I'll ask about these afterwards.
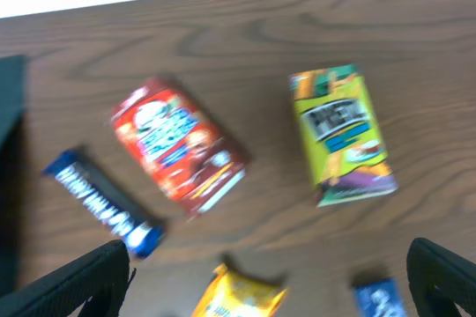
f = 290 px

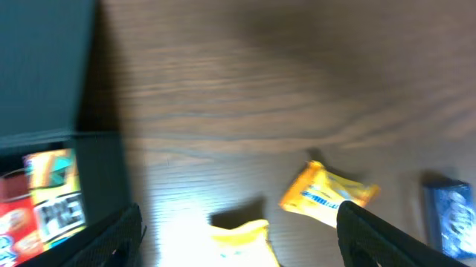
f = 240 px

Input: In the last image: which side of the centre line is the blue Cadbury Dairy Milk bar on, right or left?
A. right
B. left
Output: A. right
